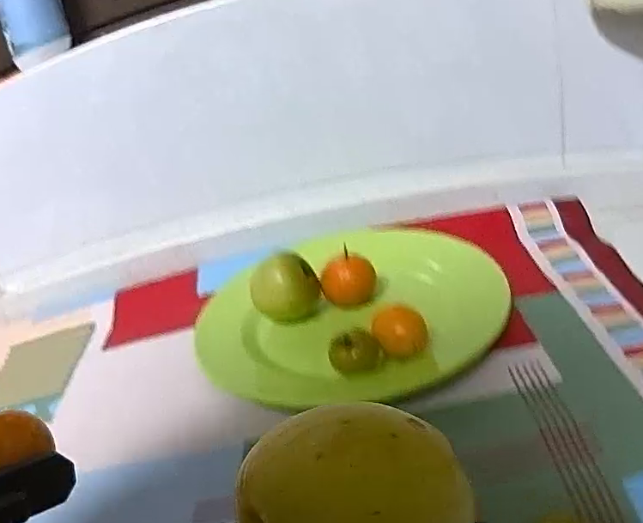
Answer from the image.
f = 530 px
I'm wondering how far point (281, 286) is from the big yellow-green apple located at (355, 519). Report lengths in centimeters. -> Approximately 28.8 centimeters
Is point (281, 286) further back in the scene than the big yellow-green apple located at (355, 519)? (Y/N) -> Y
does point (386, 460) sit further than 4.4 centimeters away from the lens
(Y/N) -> Y
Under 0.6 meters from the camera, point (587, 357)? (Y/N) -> Y
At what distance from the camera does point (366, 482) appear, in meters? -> Approximately 0.086 meters
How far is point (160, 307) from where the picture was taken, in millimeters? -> Approximately 455 millimeters
